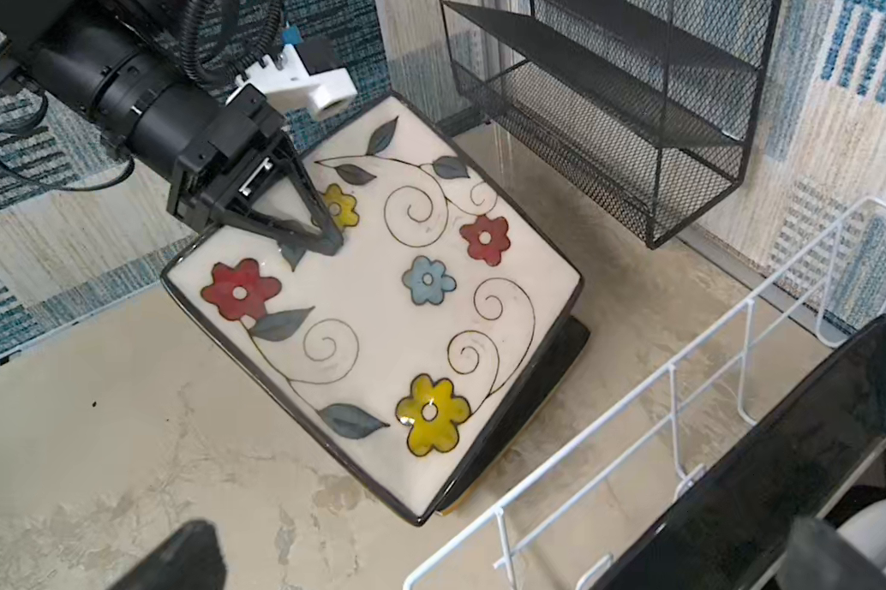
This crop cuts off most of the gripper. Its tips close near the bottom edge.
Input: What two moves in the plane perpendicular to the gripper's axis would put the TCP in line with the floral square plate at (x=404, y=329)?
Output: It's 7.2 cm to the left and 14.7 cm down.
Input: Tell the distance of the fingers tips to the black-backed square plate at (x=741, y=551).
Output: roughly 16.7 cm
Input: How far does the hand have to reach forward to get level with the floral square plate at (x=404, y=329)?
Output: Estimated 26.8 cm.
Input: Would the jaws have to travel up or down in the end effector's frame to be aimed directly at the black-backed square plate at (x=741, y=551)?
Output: The gripper should go down.
